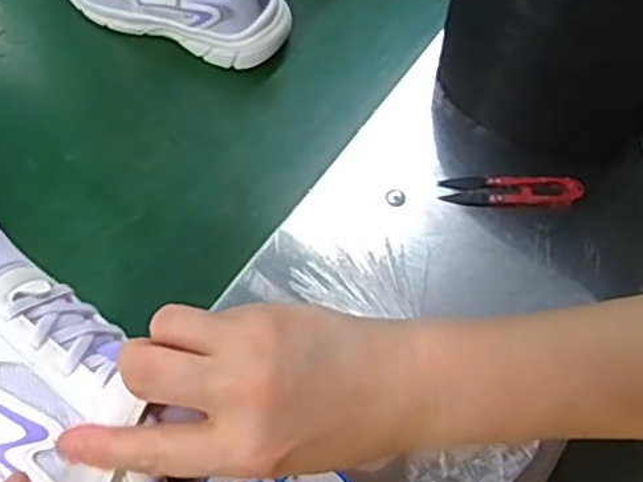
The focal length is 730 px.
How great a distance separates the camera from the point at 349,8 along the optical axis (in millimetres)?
641

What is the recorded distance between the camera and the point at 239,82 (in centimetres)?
61.1

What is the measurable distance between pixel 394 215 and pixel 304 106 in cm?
13.8

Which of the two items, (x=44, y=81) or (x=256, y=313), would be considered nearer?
(x=256, y=313)

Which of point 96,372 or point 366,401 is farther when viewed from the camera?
point 96,372

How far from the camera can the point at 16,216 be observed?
0.56 m

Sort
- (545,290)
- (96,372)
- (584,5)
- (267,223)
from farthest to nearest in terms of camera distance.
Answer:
(267,223) > (545,290) > (584,5) > (96,372)

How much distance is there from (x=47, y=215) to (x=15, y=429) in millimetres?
272

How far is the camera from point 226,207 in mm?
563

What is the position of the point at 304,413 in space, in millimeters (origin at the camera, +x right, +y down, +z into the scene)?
(-6, 66, 294)

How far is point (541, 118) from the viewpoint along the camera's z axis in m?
0.52

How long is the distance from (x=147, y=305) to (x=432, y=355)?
27.2 cm

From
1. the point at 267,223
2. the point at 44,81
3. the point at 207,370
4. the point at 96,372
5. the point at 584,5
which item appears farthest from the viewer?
the point at 44,81

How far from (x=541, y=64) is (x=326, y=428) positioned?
0.994 ft

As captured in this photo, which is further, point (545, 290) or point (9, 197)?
point (9, 197)

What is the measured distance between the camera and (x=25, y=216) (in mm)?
560

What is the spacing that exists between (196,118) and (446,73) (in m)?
0.20

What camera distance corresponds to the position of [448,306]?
1.645 feet

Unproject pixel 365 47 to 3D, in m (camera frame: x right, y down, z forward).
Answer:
(0.039, -0.173, 0.637)

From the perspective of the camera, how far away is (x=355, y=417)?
30.1 cm

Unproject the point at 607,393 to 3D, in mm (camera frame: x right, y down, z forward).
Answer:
(122, 64, 317)

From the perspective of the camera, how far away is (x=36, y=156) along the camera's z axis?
1.914ft

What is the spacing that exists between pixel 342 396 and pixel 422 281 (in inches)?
8.62
